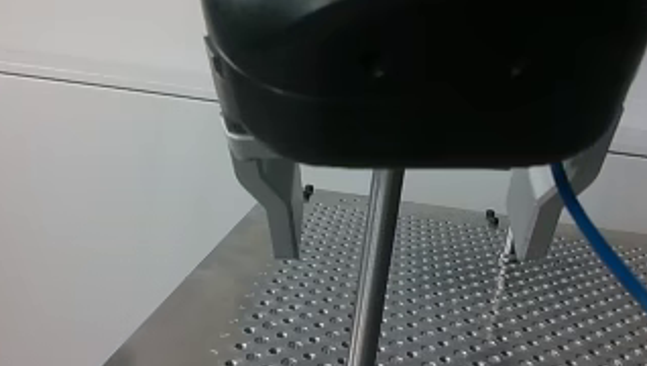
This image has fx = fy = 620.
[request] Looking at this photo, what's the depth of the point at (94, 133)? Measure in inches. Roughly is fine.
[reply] 49 in.
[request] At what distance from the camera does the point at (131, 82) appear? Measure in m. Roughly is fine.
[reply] 1.21 m.
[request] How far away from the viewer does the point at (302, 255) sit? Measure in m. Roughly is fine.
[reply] 0.51 m.
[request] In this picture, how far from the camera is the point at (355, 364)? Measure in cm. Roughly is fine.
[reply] 25 cm.
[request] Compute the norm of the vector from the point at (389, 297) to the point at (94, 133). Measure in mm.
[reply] 943 mm.
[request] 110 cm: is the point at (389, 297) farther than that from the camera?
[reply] No.
